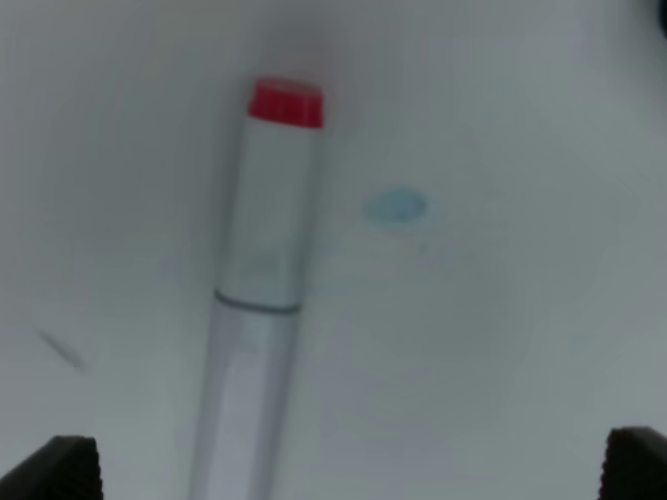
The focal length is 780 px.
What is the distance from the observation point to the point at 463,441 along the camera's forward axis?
0.164 meters

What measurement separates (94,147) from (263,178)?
3.2 centimetres

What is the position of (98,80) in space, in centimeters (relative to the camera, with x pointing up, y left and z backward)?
(3.1, 4.2, -14.2)

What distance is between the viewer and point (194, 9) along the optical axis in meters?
0.139

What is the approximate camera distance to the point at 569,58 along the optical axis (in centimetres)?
14.2

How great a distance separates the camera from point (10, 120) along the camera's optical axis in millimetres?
144

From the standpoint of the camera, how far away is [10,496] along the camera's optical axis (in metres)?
0.098

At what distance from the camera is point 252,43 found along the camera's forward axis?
141mm

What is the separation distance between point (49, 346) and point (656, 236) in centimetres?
12.1

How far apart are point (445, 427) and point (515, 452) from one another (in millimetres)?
16

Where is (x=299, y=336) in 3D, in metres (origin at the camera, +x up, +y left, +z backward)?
(-0.018, 0.007, -0.157)

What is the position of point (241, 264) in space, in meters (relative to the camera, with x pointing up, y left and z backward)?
(-0.003, 0.017, -0.145)

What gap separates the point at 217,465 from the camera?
0.158m

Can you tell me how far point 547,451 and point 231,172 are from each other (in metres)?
0.087

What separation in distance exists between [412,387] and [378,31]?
0.071 m

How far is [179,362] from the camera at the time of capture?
0.158 m

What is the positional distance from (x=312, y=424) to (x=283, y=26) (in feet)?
0.263

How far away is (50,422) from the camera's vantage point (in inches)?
6.41
